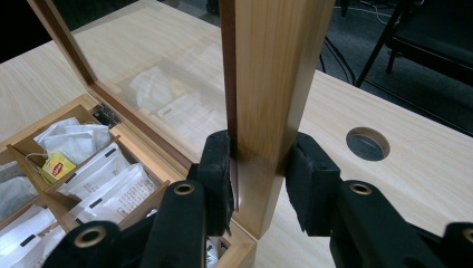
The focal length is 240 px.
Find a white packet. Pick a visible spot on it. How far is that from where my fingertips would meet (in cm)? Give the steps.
Where the fingertips would meet: at (255, 147), depth ≈ 11.2 cm
White packet: at (73, 144), depth ≈ 22.0 cm
Forward = object depth − fingertip depth = 22.0 − 11.2 = 10.8 cm
Right of the fingertips ≈ -15.8 cm
Down from the fingertips ≈ 0.3 cm
Straight-line distance = √(forward² + right² + down²) = √(10.8² + (-15.8)² + 0.3²) = 19.1 cm
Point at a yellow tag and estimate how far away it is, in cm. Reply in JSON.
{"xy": [58, 165], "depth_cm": 21.5}
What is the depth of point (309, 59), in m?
0.060
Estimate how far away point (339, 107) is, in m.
0.328
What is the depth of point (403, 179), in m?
0.262
